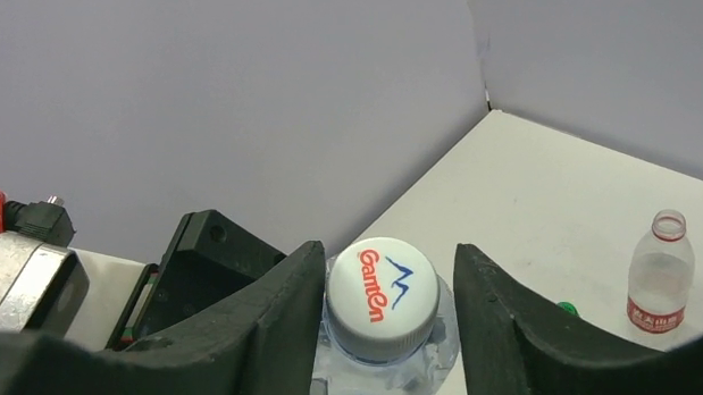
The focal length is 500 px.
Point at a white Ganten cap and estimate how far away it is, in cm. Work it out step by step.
Position in the image: (382, 278)
Opposite edges: (382, 237), (382, 361)
Span in pixels = 361 - 237 = 124 px
Actual span ~ 3.4 cm
Distance from the camera = focal length * actual span / span in pixels = 500 * 3.4 / 124 = 13.7 cm
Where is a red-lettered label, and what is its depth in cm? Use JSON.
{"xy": [653, 324], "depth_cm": 58.9}
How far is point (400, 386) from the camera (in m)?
0.15
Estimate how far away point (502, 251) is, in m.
0.80
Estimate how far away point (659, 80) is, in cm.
73.2
